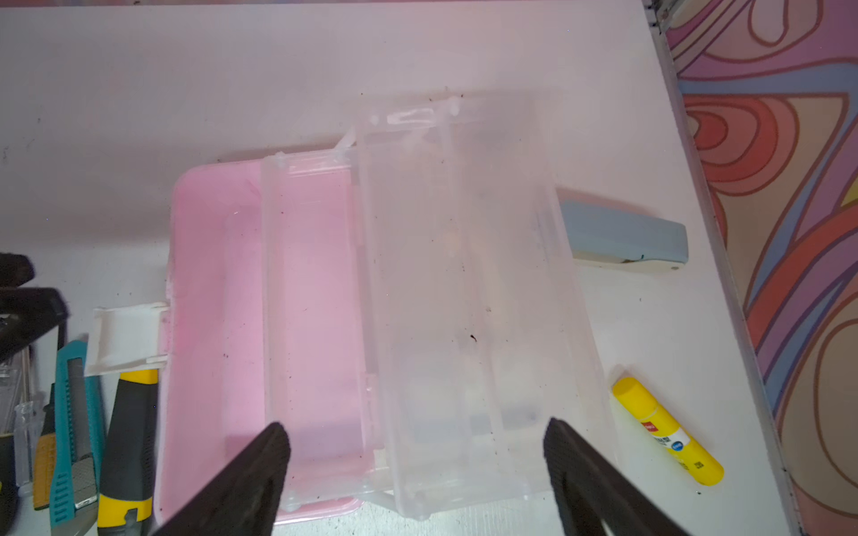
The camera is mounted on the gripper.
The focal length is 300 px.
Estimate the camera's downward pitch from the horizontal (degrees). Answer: ~75°
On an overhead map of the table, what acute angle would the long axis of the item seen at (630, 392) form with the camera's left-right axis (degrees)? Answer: ~47°
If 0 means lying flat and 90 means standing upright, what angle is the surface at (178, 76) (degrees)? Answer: ~0°
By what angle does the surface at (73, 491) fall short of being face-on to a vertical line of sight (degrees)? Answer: ~22°
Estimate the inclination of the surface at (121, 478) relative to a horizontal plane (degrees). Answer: ~3°
